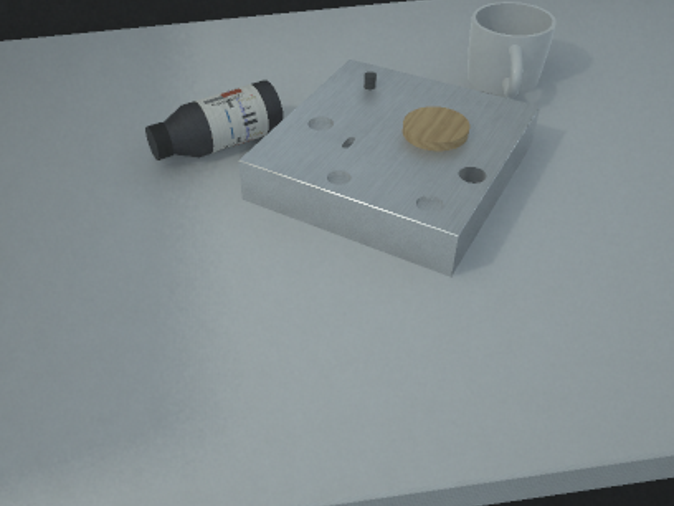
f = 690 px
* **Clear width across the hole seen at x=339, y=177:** 1.8 cm
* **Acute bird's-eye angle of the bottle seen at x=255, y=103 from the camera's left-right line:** 32 degrees
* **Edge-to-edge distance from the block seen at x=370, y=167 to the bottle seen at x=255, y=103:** 1.4 cm
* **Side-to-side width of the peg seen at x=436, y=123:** 5.1 cm
